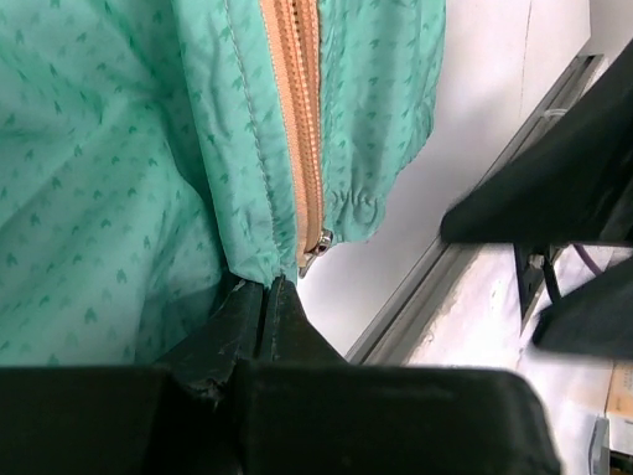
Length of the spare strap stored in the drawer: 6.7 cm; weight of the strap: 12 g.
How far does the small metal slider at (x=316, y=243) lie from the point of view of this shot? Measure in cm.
15.0 cm
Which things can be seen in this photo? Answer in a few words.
Green patterned fabric, orange zipper, black gripper parts, grey rail, white surface
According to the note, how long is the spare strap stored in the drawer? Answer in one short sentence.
The spare strap is 6.7 cm long.
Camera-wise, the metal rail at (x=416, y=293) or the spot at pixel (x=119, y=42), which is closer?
the spot at pixel (x=119, y=42)
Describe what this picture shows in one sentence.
Black gripper fingers are at the edge of a close-up view of green patterned fabric with an orange zipper, with a white surface and a grey rail behind it.
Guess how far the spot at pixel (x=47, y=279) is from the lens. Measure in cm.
9.5 cm
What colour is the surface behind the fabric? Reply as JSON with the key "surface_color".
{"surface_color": "white"}
